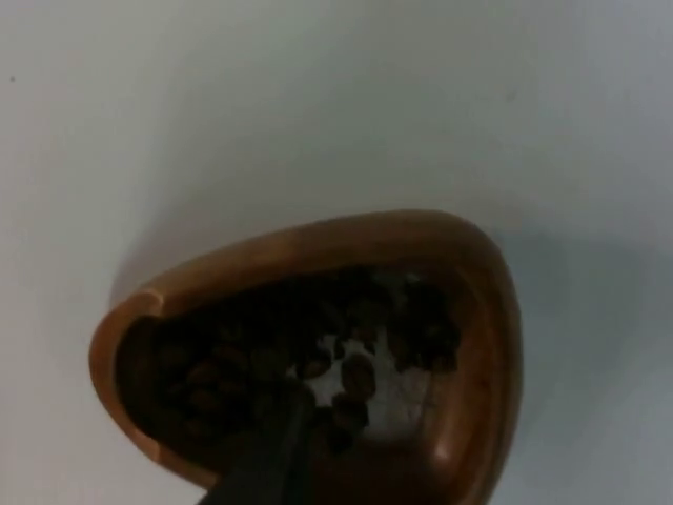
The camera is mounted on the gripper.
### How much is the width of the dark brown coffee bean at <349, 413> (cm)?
About 1.0 cm, judging by the image.

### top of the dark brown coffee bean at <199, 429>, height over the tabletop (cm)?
Its top is 1.7 cm up.

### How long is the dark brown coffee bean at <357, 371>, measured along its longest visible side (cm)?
around 1.1 cm

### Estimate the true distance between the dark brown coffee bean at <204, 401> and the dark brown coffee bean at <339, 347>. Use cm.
Best guess: 3.4 cm.

